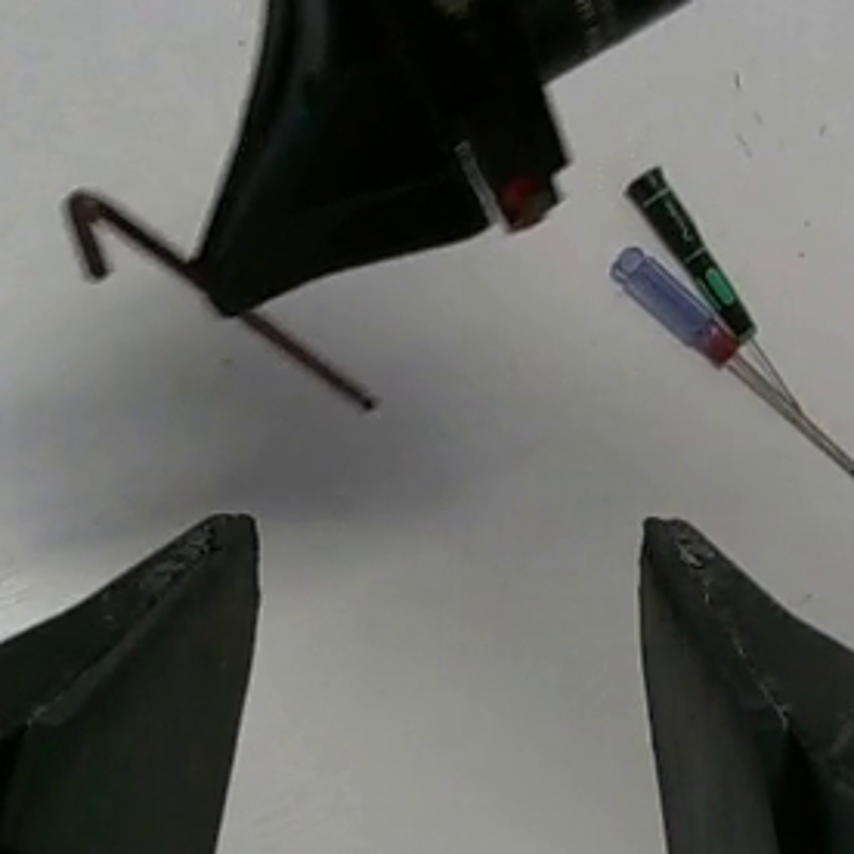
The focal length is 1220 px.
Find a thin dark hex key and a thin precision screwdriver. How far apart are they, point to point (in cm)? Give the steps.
Thin dark hex key: at (341, 382), depth ≈ 50.9 cm
Thin precision screwdriver: at (651, 193), depth ≈ 61.2 cm
Offset in the image plane ≈ 17.3 cm
Depth offset = 61.2 - 50.9 = 10.3 cm
Total distance = √(offset in the image plane² + depth offset²) = √(17.3² + 10.3²) = 20.1 cm
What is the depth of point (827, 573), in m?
0.586
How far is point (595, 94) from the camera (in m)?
0.633
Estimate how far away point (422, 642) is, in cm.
48.4
